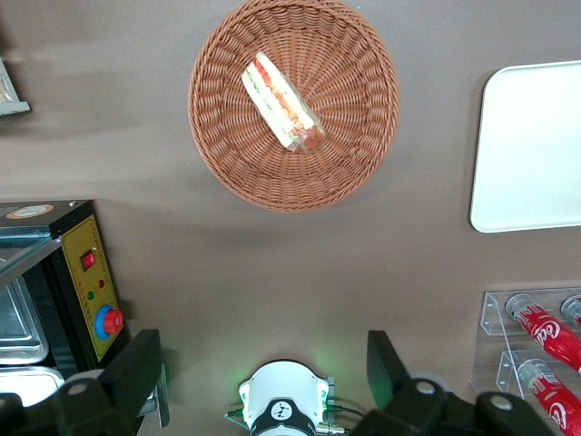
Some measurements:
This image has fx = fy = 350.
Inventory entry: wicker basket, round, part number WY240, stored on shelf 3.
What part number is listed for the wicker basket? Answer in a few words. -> WY240
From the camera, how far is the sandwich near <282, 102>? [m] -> 0.438 meters.
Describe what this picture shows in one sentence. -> A wrapped sandwich sits in a round woven basket on a grey surface, with a white tray, red bottles in a clear rack, a black and yellow machine, and dark gripper jaws around it.
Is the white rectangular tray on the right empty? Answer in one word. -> Yes
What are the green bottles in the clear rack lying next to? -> The bottles are red, not green.
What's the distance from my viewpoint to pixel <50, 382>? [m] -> 0.595 meters.
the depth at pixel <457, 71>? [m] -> 0.519 meters.
